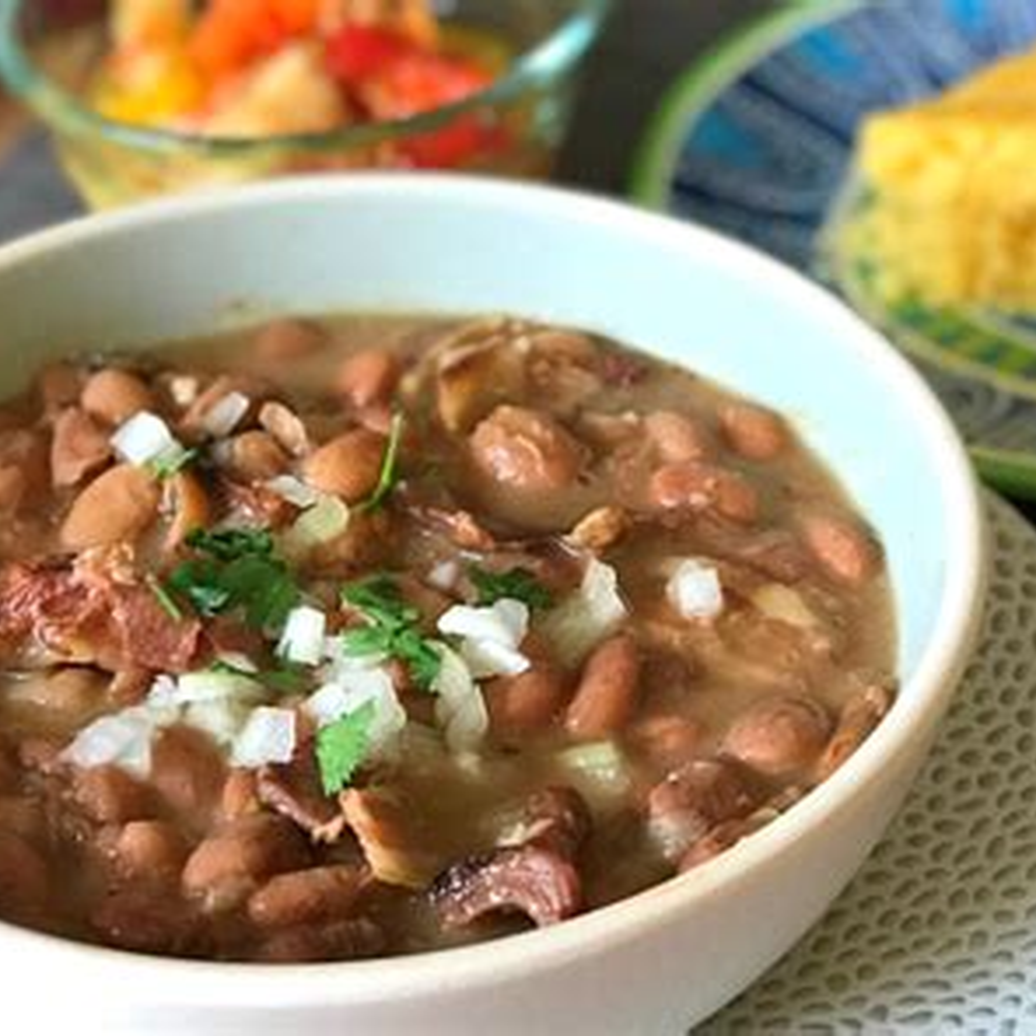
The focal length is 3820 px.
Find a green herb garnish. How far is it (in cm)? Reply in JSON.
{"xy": [236, 575], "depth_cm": 50.0}
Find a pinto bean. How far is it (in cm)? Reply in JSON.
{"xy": [243, 852], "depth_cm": 46.6}
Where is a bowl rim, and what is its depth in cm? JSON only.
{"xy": [397, 971], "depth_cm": 43.3}
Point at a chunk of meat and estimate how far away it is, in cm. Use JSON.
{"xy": [89, 617], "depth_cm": 49.6}
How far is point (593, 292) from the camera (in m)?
0.57
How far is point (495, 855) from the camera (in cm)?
46.1
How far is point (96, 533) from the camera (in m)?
0.52
